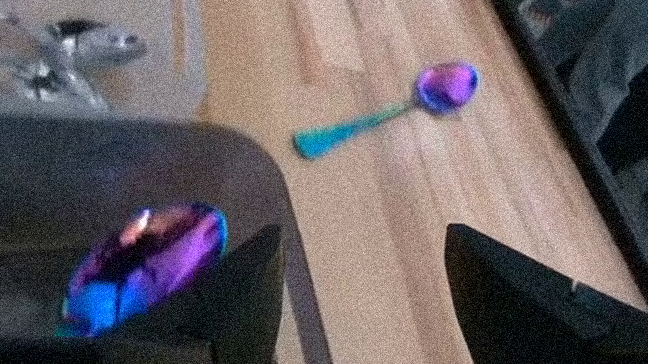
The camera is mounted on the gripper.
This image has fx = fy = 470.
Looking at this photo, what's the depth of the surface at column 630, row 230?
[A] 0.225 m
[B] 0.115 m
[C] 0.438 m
C
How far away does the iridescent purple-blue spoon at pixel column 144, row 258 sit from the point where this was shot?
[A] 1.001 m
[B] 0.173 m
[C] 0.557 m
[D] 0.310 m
B
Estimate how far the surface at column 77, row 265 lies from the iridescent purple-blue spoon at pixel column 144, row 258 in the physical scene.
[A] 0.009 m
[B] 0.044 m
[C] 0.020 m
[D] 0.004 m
B
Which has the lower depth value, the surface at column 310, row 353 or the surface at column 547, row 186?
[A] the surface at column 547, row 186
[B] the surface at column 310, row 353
B
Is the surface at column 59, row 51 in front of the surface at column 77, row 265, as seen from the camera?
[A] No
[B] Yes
A
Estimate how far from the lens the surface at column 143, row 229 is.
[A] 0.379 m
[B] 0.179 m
B
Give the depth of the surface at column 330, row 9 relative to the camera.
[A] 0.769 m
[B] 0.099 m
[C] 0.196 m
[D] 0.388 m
D
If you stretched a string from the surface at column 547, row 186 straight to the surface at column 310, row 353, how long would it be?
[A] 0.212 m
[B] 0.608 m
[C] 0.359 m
C
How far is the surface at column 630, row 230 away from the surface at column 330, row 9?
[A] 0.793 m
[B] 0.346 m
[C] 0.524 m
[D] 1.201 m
B
